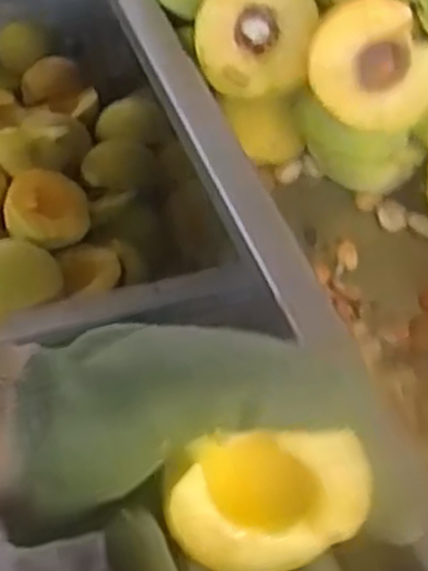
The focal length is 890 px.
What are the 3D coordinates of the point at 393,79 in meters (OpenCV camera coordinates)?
(0.081, -0.093, 0.404)

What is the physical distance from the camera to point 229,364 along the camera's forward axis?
26.4 cm

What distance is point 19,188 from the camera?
0.595 m

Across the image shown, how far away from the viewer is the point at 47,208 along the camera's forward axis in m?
0.593

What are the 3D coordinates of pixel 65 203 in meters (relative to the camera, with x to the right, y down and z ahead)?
(-0.101, -0.055, 0.599)

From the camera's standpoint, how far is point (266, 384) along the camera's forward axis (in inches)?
10.35

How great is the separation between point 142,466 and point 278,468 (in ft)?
0.159

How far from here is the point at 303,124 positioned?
0.447 m

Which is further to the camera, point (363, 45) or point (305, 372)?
point (363, 45)

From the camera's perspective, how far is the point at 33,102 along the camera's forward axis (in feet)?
2.391

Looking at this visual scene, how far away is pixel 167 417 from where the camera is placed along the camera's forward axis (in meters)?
0.257

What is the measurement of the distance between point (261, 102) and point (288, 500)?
21.9 cm

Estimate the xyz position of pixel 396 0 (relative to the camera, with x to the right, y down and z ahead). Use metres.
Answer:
(0.081, -0.126, 0.395)

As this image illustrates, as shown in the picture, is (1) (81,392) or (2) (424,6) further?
(2) (424,6)

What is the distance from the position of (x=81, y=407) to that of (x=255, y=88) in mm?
232

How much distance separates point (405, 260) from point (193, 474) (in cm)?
20.8

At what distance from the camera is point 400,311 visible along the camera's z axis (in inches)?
16.84

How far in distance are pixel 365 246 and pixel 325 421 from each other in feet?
0.643

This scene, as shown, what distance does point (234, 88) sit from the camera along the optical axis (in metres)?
0.446

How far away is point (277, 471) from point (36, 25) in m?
0.587
